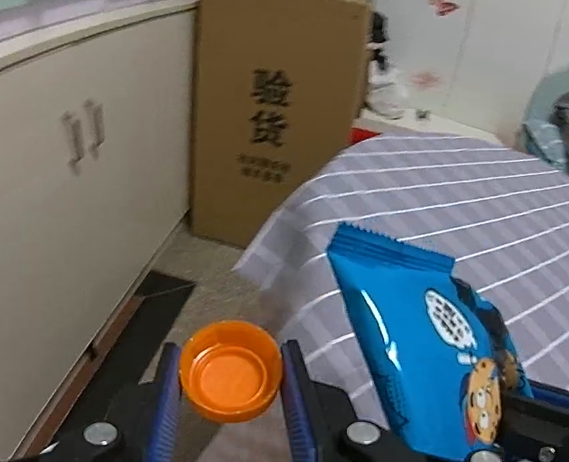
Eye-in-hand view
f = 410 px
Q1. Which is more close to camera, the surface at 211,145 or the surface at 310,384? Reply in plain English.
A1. Should be the surface at 310,384.

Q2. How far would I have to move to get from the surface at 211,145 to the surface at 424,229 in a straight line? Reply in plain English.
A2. Approximately 0.954 metres.

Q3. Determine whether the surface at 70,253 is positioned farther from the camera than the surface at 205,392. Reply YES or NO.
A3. YES.

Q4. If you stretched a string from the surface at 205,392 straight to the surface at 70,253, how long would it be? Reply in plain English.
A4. I'd say 0.738 metres.

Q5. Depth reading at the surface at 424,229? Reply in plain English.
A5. I'd say 0.331 metres.

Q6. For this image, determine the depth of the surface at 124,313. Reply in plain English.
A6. The depth is 1.064 metres.

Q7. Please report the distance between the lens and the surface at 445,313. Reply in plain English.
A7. I'd say 0.112 metres.

